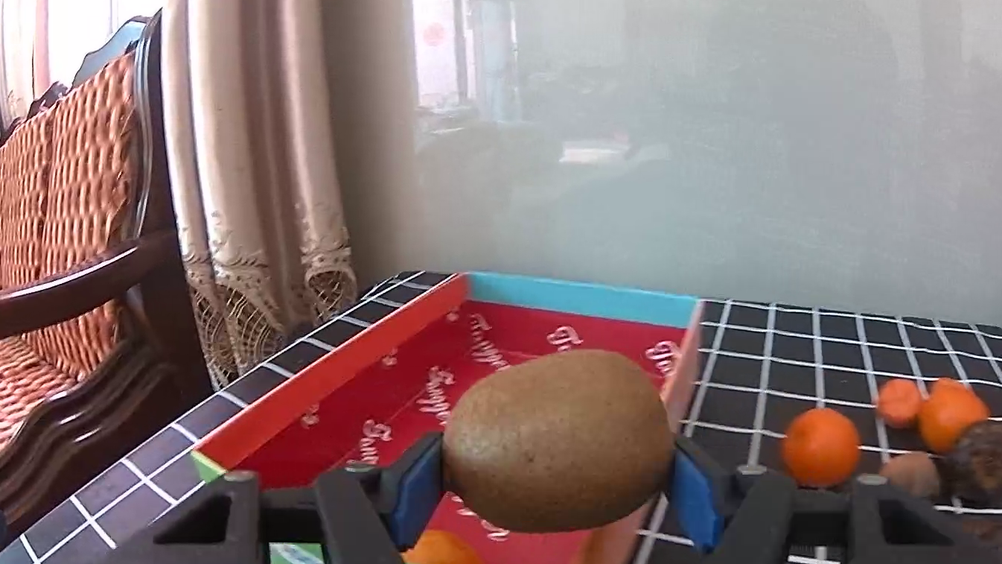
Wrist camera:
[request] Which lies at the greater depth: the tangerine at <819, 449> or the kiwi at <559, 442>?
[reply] The tangerine
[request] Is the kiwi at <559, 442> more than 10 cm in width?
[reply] Nope
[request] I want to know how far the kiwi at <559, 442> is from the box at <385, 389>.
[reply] Approx. 23.3 cm
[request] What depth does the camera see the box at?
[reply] Approx. 31.7 cm
